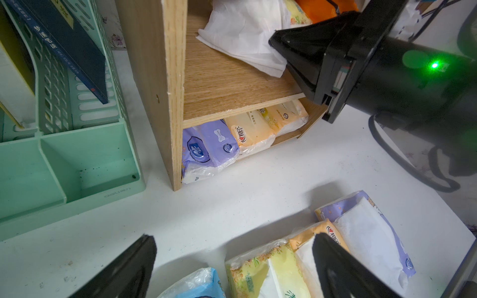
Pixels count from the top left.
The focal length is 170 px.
find the forward offset of the purple pack located at <330, 211> from the fingertips along the gripper's axis
That'd be 15.3 centimetres.

Align with the purple pack located at <330, 211>: left or right?
Right, judging by the image.

